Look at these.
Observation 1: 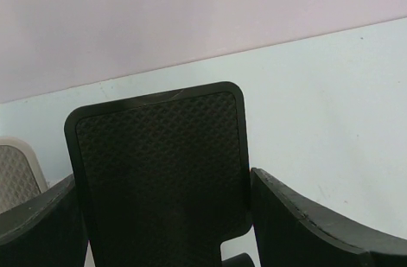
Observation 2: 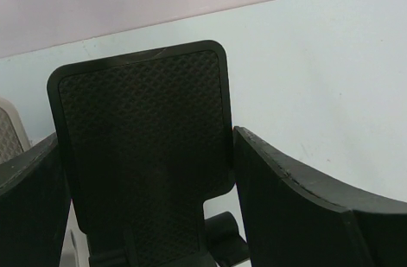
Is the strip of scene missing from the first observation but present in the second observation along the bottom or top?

Bottom.

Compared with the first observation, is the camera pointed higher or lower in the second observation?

Lower.

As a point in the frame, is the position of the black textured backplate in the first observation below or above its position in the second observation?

Below.

